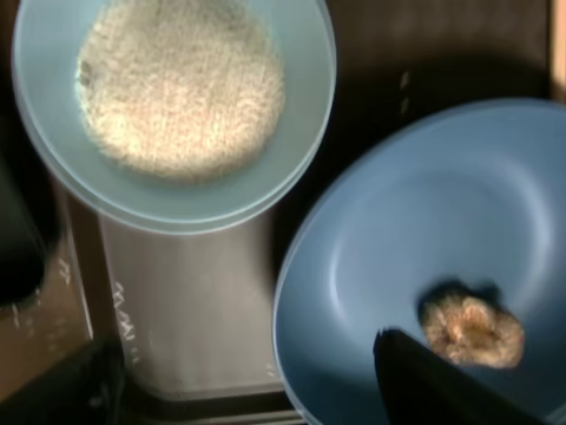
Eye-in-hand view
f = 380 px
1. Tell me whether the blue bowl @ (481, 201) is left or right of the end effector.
right
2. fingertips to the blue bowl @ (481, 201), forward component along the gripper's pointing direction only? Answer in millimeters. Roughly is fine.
134 millimetres
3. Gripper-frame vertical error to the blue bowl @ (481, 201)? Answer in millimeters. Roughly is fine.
down 20 millimetres
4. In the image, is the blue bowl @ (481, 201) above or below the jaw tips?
above
